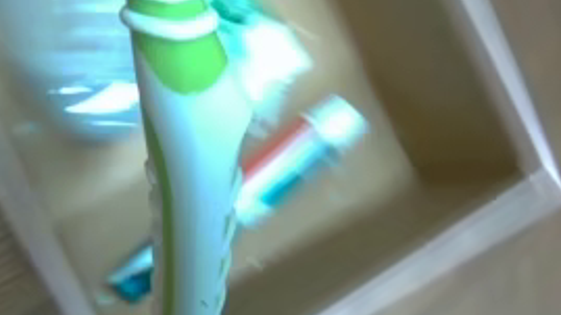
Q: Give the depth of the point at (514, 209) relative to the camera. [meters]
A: ~0.280 meters
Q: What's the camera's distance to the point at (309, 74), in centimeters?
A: ~36.0 centimeters
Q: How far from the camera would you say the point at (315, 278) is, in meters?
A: ~0.300 meters
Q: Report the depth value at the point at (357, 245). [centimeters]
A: ~31.9 centimeters
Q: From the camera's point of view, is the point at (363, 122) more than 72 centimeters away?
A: no
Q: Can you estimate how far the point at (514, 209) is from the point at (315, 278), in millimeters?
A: ~83 millimeters
